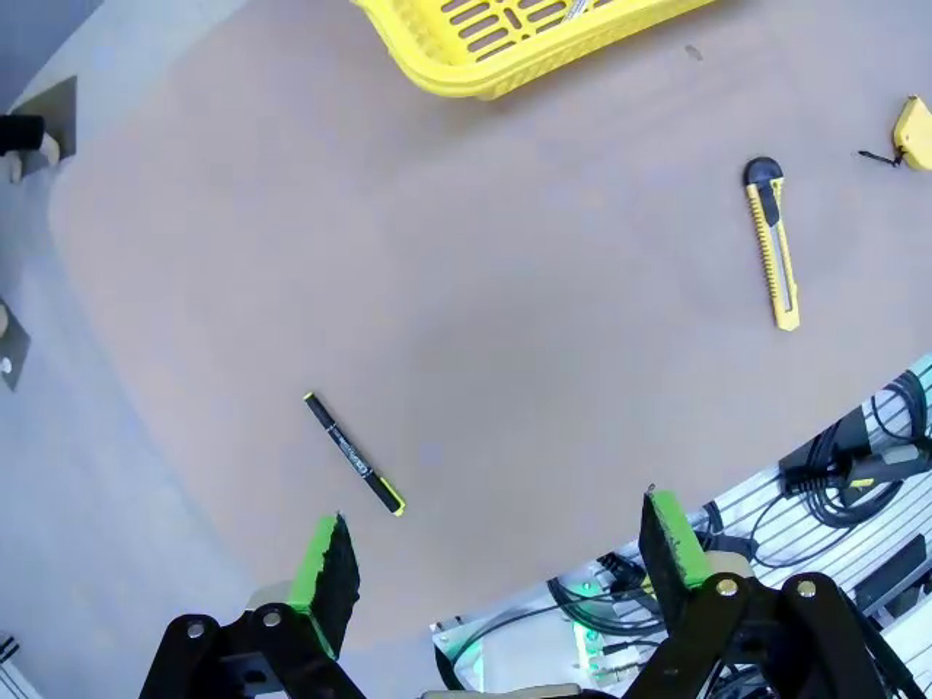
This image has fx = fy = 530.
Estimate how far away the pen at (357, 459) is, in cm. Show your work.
Real span ≈ 13.4 cm
Edges: (304, 395), (402, 512)
Span in the image = √((402 - 304)² + (512 - 395)²) = 153 px
Distance = focal length · real span / span in the image = 530 · 13.4 / 153 = 46.4 cm
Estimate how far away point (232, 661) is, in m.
0.086
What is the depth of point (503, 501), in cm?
44.8
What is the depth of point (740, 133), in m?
0.361
